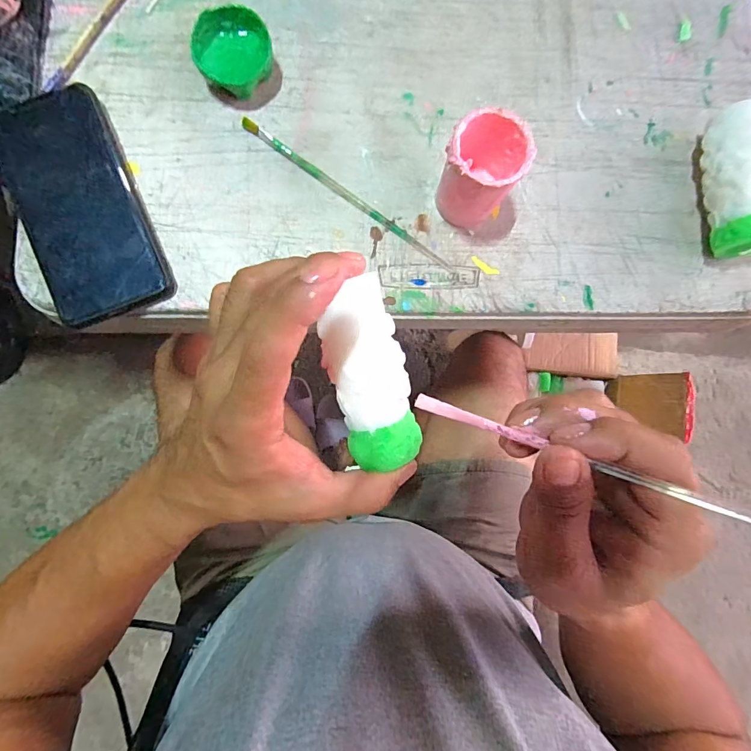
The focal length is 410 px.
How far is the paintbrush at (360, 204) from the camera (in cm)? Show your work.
Opposite edges: (242, 120), (453, 271)
Actual size parallel to the image plane: about 19.3 cm
Apparent size = sqrt((453 - 242)^2 + (271 - 120)^2) = 259 px
Depth = focal length * actual size / apparent size = 410 * 19.3 / 259 = 30.6 cm
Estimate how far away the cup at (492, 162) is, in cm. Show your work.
Opposite edges: (519, 118), (442, 218)
Actual size parallel to the image plane: about 8.7 cm
Apparent size = sqrt((519 - 442)^2 + (218 - 118)^2) = 126 px
Depth = focal length * actual size / apparent size = 410 * 8.7 / 126 = 28.3 cm
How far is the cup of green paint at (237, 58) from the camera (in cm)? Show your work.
Opposite edges: (234, 4), (234, 98)
Actual size parallel to the image plane: about 6.9 cm
Apparent size = 98 - 4 = 94 px
Depth = focal length * actual size / apparent size = 410 * 6.9 / 94 = 30.1 cm
